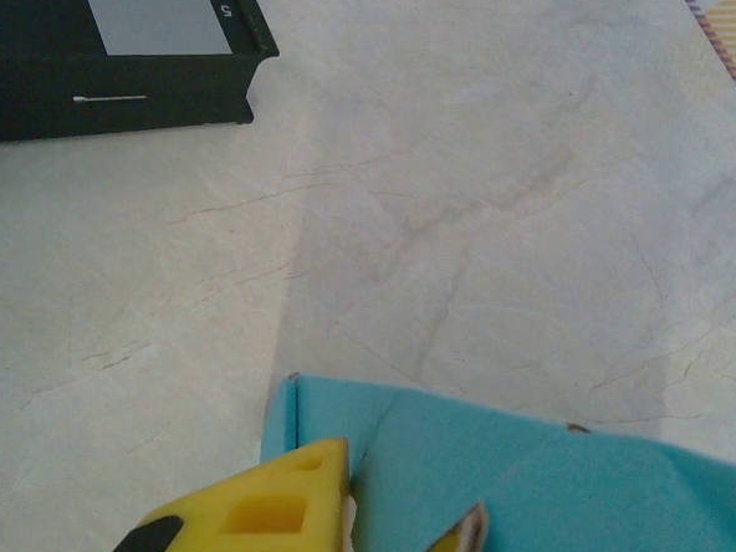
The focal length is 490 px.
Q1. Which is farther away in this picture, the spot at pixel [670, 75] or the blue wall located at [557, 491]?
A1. I'd go with the spot at pixel [670, 75].

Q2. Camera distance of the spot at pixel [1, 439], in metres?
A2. Its depth is about 0.136 metres.

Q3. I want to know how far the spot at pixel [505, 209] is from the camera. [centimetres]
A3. It's about 26.8 centimetres away.

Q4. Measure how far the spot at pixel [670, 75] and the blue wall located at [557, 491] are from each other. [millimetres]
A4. Approximately 502 millimetres.

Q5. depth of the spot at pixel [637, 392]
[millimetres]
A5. Around 259 millimetres.

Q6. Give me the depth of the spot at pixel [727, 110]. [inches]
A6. Depth: 18.2 inches.

